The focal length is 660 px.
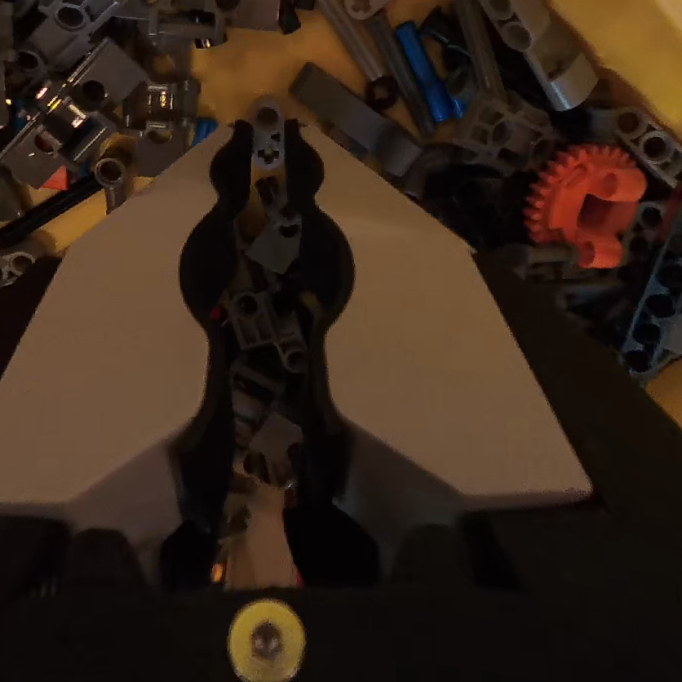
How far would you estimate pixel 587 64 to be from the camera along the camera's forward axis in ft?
0.449

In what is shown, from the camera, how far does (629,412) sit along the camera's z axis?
0.080 metres

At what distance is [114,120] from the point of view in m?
0.129

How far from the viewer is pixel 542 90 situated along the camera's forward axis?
143 millimetres

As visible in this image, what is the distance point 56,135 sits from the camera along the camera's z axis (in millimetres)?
127

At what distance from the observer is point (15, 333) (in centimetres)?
8.1

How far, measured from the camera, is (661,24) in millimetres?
104

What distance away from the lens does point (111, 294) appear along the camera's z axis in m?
0.087
